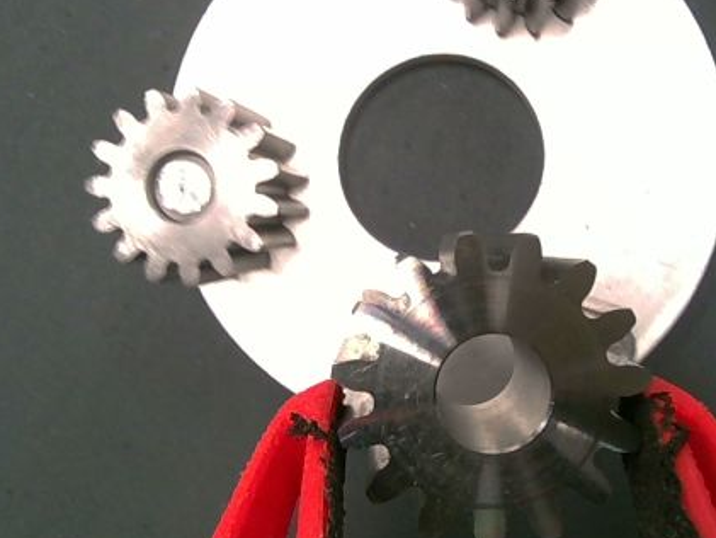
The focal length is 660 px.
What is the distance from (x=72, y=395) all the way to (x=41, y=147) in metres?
0.069

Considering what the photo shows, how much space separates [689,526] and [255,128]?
109 mm

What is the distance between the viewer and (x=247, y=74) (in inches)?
6.57

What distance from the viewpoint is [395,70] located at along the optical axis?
16.5 cm

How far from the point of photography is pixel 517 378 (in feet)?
0.271

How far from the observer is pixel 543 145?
16.2cm

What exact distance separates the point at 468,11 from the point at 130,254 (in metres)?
0.095

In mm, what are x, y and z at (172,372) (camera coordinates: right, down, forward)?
(-49, 27, 185)

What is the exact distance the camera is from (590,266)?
0.087 metres

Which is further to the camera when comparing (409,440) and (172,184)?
(172,184)

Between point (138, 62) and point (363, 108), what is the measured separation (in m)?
0.063

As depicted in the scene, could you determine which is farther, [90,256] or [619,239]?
[90,256]

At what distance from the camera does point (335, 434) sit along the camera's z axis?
0.086 m

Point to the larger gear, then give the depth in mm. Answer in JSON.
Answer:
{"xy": [485, 407], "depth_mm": 83}

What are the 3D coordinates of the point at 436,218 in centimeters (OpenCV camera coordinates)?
(2.1, -1.3, 16.9)

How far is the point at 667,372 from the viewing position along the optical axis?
6.37 inches

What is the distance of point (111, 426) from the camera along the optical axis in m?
0.189

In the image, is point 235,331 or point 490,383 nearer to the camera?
point 490,383

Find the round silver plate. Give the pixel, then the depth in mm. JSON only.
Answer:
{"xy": [640, 118], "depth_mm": 152}
